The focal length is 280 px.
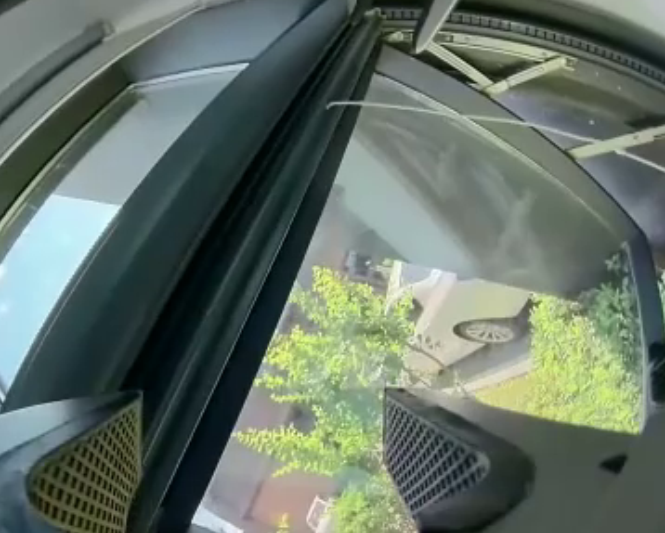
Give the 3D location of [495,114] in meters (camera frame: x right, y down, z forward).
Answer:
(0.291, -0.255, 0.437)

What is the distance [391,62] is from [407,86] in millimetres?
49

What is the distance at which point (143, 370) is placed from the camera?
0.116 m

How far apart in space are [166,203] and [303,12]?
1.600 ft

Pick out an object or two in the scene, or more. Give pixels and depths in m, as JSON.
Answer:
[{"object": "dark bar", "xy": [264, 229], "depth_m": 0.167}]

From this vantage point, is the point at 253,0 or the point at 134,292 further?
the point at 253,0

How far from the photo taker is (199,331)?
0.427 ft

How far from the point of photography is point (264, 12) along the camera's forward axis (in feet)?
1.313

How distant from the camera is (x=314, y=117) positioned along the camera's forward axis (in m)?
0.214

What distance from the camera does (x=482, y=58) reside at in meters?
0.382

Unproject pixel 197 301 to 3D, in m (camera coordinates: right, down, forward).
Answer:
(-0.070, 0.019, 0.136)

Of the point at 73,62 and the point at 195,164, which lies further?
the point at 73,62

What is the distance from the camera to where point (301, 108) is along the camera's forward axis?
0.216m

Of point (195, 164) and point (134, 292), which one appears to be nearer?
point (134, 292)

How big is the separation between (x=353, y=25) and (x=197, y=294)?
41.5cm

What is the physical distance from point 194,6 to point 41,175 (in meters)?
0.529

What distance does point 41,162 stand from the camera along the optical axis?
0.418 meters

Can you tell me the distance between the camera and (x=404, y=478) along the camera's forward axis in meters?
0.081
